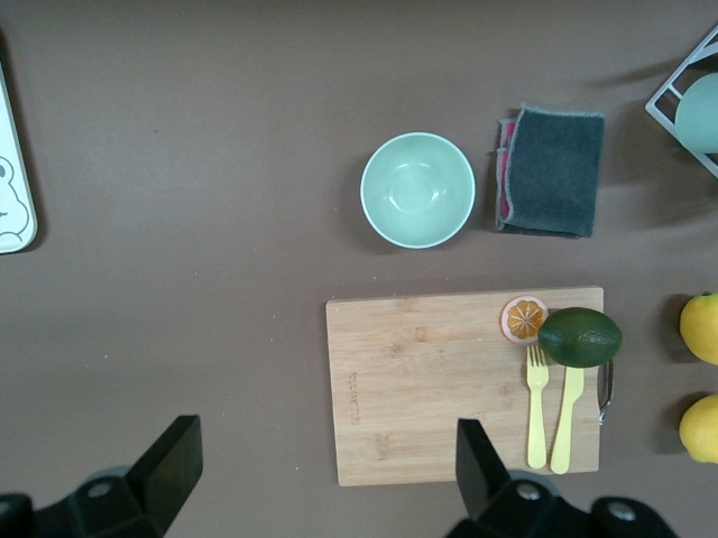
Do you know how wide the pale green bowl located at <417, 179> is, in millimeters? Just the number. 118
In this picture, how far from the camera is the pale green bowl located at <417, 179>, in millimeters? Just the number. 491
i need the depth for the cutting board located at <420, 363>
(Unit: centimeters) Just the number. 52.0
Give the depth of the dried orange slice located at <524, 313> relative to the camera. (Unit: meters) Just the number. 0.506
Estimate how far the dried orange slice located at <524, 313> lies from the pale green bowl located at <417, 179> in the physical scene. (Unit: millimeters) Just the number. 199
